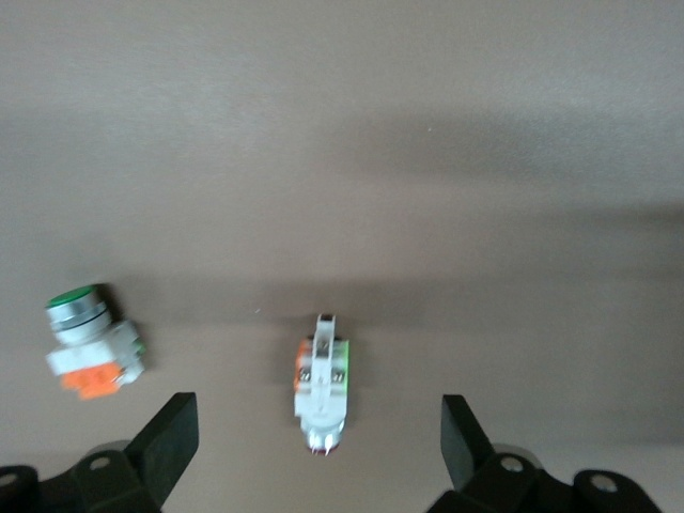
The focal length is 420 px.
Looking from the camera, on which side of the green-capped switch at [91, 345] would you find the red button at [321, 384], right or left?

right

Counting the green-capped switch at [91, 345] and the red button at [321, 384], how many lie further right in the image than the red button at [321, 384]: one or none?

none

